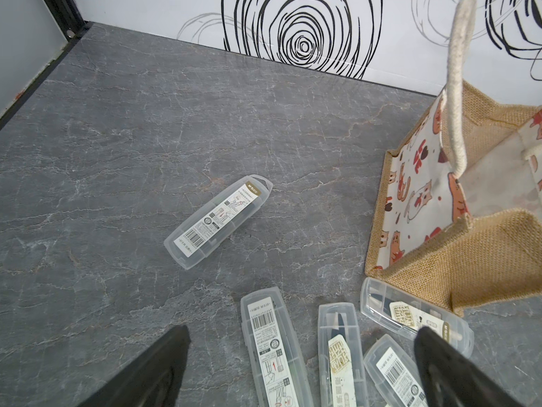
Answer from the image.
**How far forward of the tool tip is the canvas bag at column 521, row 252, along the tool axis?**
About 0.105 m.

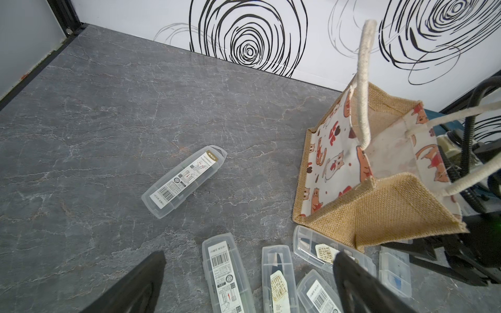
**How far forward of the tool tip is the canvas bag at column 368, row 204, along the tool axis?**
About 0.135 m.

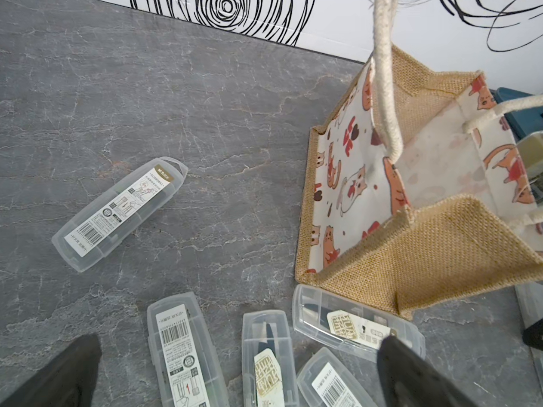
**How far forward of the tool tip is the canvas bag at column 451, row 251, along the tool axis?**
About 0.127 m.

